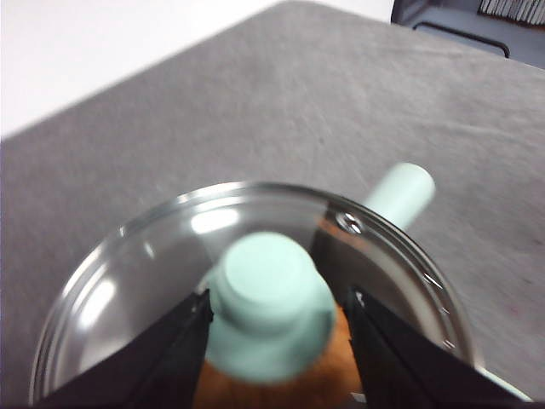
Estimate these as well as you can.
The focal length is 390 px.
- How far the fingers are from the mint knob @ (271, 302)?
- 2.4 cm
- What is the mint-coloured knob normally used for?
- Lifting the lid.
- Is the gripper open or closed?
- The gripper is open, with its fingers apart.
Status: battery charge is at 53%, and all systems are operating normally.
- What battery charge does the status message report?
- 53%
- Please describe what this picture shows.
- Two dark gripper fingers are positioned on either side of a mint-coloured knob on a shiny round lid, which rests on a grey surface with a mint-coloured handle beside it.
